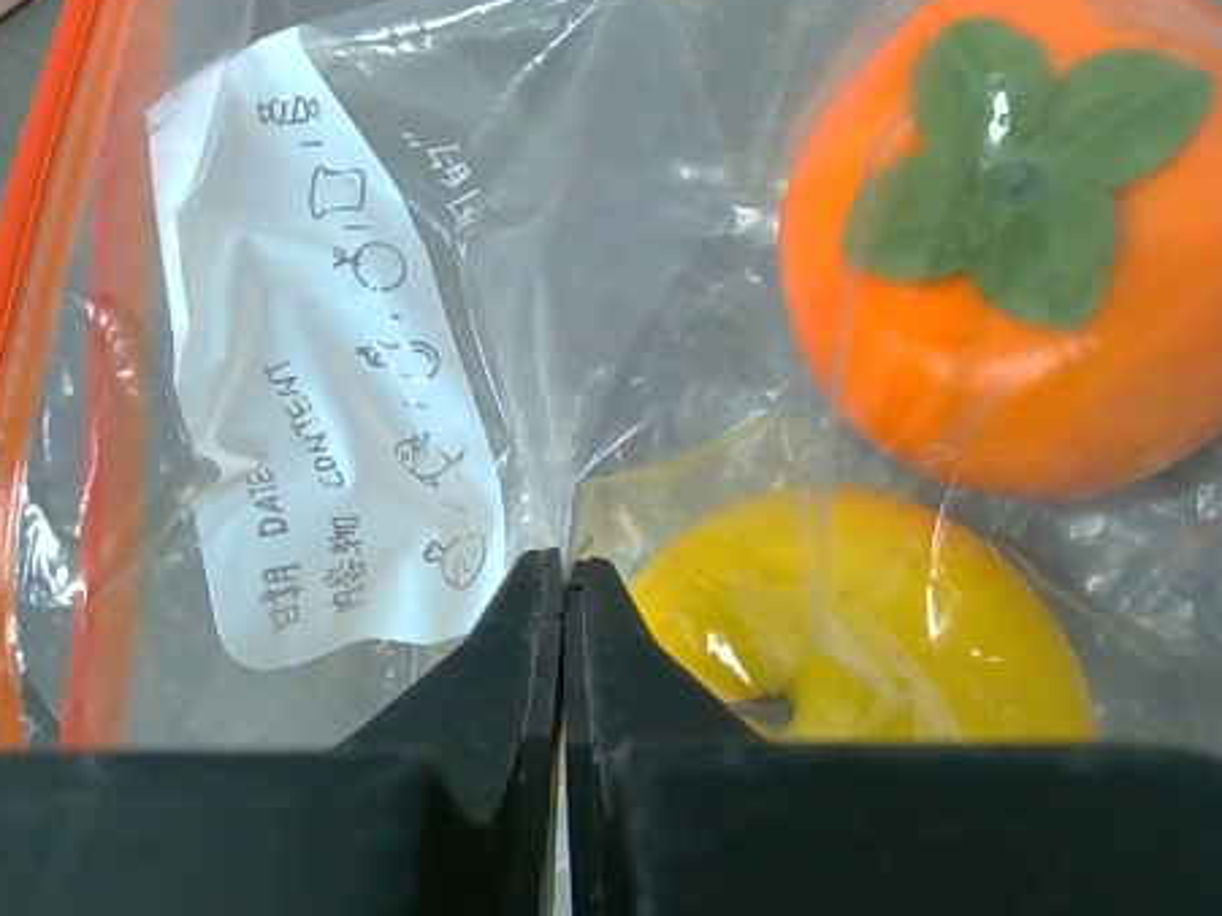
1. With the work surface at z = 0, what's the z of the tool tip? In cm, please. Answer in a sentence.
The tool tip's height over the work surface is 9 centimeters.
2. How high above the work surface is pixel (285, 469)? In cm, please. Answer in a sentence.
Relative to the work surface, the height of pixel (285, 469) is 10 centimeters.
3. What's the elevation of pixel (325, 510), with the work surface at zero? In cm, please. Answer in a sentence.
Measured up from the work surface, pixel (325, 510) is at 9 centimeters.
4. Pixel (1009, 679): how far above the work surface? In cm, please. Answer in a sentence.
Relative to the work surface, the height of pixel (1009, 679) is 5 centimeters.
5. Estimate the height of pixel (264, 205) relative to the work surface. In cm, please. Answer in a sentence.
Measured up from the work surface, pixel (264, 205) is at 10 centimeters.
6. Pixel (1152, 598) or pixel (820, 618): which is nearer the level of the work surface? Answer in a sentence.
Of pixel (1152, 598) and pixel (820, 618), pixel (1152, 598) is lower.
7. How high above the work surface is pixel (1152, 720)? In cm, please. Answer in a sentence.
Relative to the work surface, the height of pixel (1152, 720) is 0 centimeters.
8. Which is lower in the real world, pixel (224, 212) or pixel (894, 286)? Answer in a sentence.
Of pixel (224, 212) and pixel (894, 286), pixel (894, 286) is lower.
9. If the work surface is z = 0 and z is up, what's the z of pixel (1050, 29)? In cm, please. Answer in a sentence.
Pixel (1050, 29) is 5 centimeters above the work surface.
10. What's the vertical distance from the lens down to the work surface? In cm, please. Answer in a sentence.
The lens's height over the work surface is 22 centimeters.
